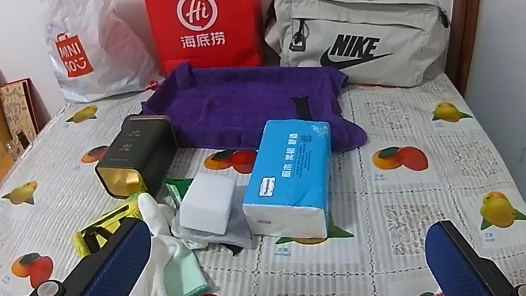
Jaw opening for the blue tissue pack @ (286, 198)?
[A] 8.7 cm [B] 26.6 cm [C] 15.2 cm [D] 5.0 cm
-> [A] 8.7 cm
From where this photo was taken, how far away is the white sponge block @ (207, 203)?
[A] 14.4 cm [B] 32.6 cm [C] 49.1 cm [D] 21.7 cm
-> [B] 32.6 cm
